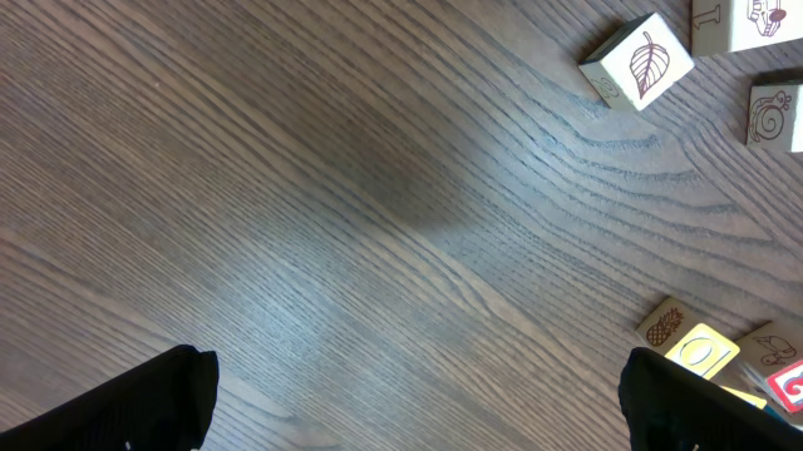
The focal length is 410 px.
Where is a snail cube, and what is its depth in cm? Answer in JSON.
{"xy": [776, 105], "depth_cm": 18.9}
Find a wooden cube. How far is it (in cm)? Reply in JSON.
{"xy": [640, 62], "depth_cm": 17.7}
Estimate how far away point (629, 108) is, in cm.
19.0
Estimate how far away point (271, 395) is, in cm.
28.1
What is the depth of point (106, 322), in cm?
27.1
